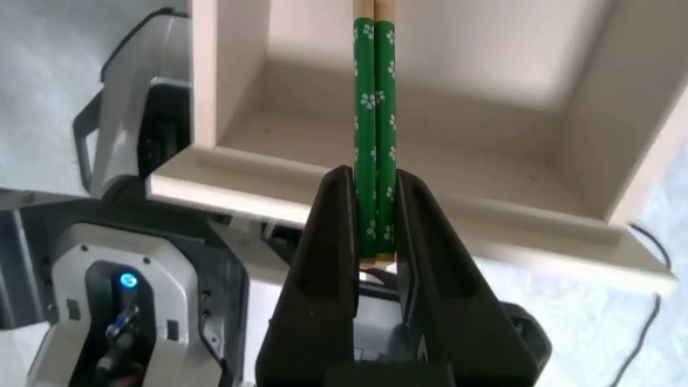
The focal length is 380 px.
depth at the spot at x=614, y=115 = 0.31 metres.
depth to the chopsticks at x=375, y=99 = 0.16 metres.
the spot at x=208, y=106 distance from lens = 0.31 metres.
